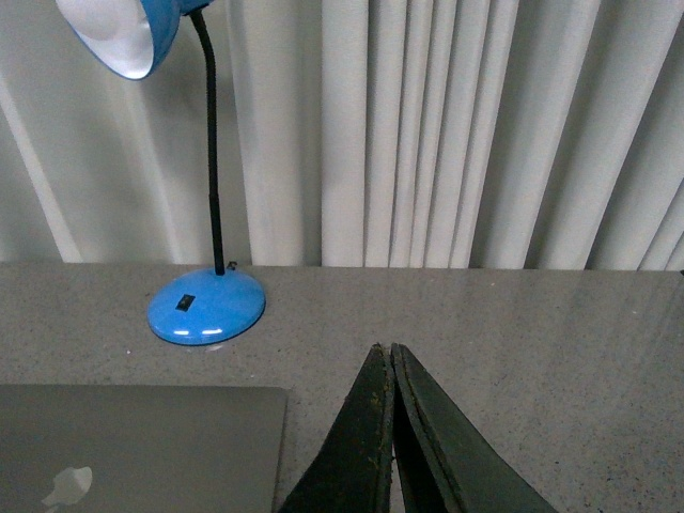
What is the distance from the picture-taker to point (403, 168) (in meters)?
0.524

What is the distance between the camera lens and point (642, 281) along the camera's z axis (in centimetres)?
58.9

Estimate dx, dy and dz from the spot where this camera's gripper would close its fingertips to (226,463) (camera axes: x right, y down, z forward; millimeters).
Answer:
(-102, 140, 240)

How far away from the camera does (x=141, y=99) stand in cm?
48.2

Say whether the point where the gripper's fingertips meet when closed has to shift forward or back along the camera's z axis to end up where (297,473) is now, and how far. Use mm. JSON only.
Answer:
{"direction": "forward", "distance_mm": 241}

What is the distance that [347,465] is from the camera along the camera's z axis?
6.2 centimetres

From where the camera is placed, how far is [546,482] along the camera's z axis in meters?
0.339

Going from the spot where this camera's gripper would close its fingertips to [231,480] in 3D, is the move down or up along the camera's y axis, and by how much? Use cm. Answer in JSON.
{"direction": "down", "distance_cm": 14.8}

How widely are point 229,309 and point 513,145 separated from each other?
15.99 inches

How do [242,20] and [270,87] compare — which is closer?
[242,20]

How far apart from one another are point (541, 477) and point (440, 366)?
13.7cm

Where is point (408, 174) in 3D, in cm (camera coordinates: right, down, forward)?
(8.2, -10.8, 52.8)

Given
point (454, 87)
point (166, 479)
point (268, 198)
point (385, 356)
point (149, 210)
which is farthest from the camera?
point (149, 210)

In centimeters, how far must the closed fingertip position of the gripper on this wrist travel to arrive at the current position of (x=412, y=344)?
38.6

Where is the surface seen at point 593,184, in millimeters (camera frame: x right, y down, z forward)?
(321, -99, 540)

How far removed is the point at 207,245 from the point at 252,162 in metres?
0.152

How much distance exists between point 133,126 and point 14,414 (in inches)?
13.49

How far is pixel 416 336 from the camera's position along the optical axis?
0.486m

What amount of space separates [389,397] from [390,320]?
1.431 ft

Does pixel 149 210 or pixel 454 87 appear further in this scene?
pixel 149 210

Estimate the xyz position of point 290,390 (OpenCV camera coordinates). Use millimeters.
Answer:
(-51, 126, 416)

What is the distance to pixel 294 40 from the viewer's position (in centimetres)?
46.3

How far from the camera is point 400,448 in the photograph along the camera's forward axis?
8.6cm

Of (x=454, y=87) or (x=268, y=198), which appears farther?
(x=268, y=198)

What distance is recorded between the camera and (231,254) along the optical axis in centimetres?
62.6

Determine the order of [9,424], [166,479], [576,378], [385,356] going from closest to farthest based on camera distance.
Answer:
[385,356] < [166,479] < [9,424] < [576,378]

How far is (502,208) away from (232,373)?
1.348 ft
